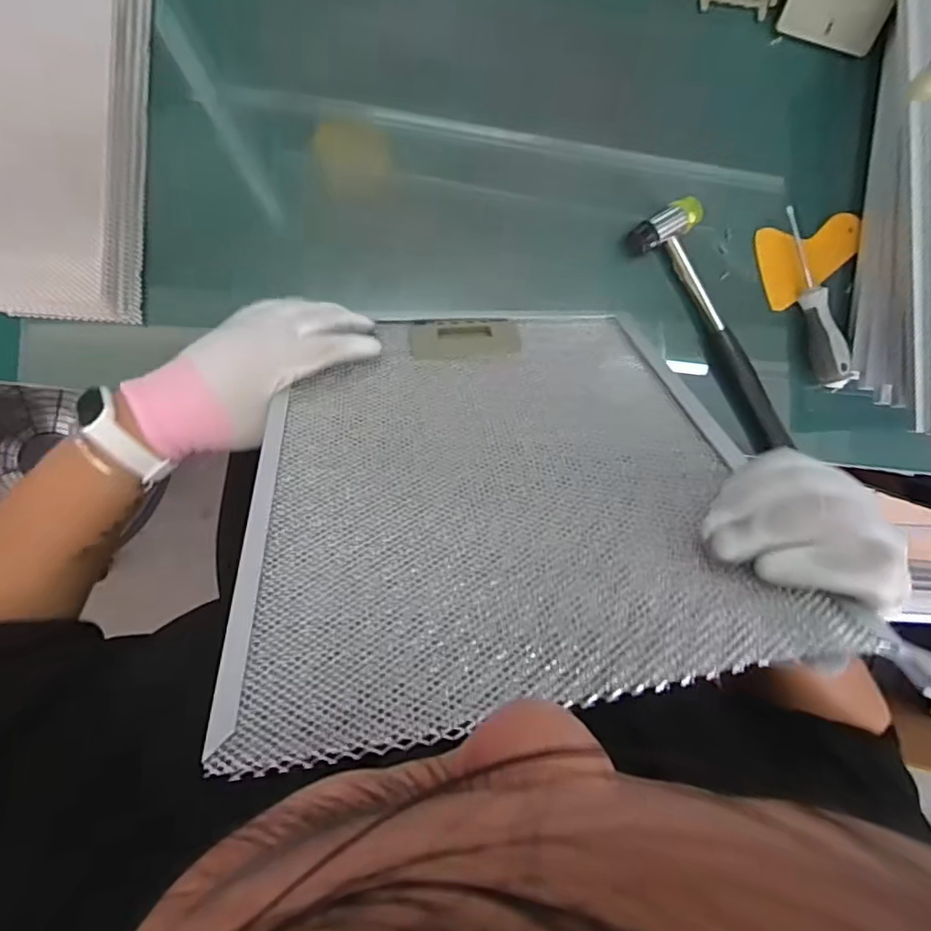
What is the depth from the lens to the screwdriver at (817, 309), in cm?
51.4
